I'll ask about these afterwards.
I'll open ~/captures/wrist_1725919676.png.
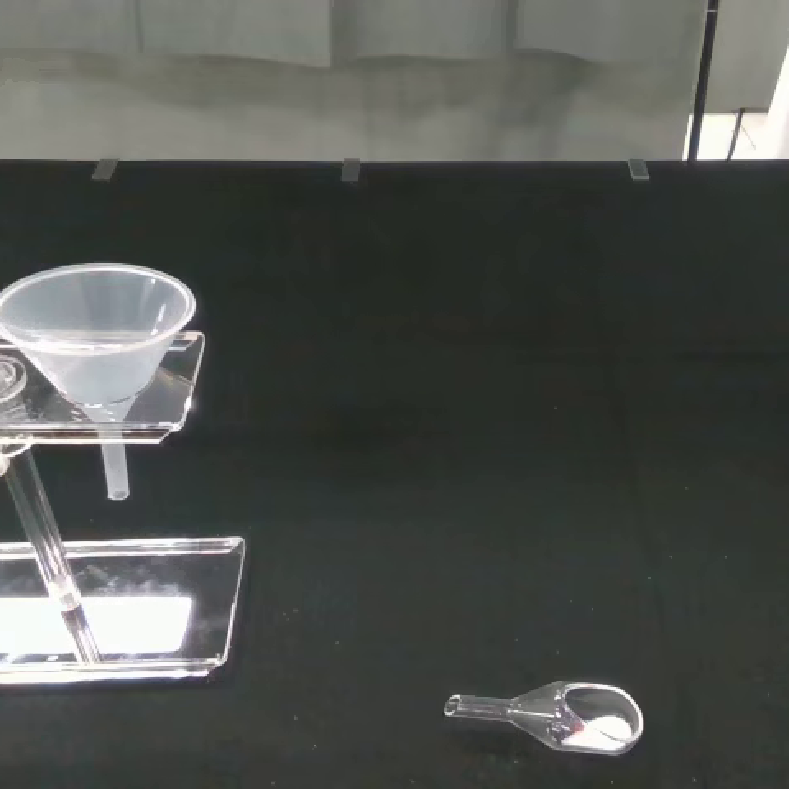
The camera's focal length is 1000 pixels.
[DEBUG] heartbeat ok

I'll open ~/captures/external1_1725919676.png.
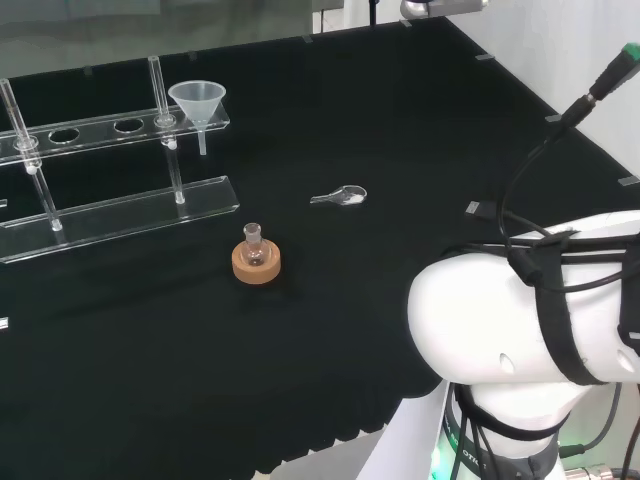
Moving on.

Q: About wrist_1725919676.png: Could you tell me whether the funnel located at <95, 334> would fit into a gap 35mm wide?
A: Nope.
